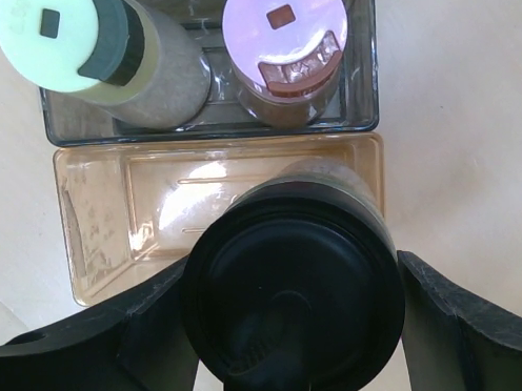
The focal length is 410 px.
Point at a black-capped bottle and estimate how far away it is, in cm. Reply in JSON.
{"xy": [297, 260], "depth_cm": 10.4}
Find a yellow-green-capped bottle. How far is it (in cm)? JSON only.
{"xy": [65, 23], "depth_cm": 14.4}
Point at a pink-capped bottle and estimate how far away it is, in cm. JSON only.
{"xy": [286, 23], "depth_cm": 14.9}
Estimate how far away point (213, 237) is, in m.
0.11
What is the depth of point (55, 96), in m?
0.19
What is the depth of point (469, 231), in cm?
28.2
